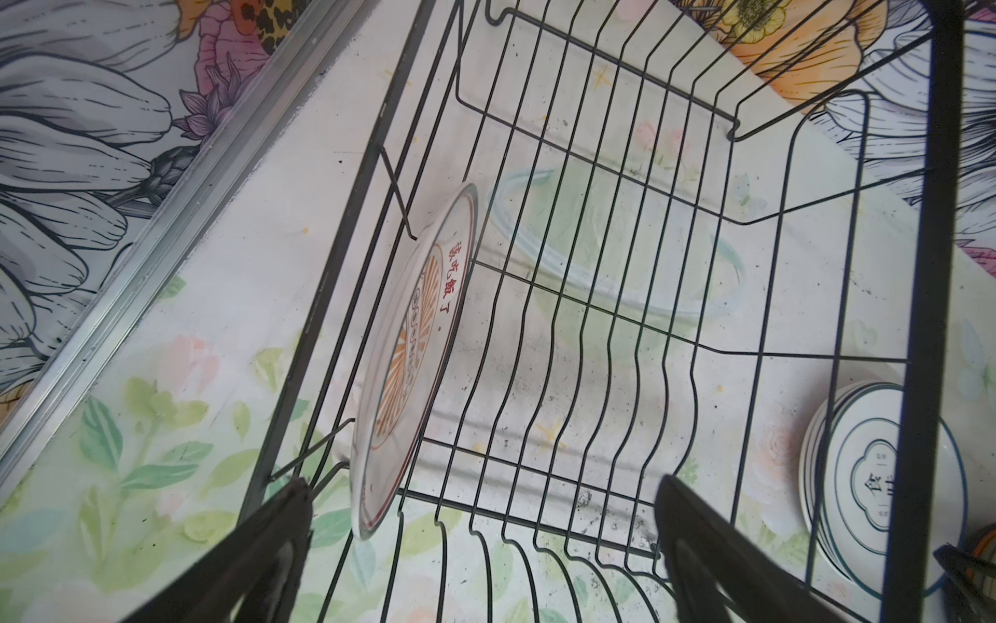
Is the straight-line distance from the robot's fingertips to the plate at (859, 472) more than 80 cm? Nope
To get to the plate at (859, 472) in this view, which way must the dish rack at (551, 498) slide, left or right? Right
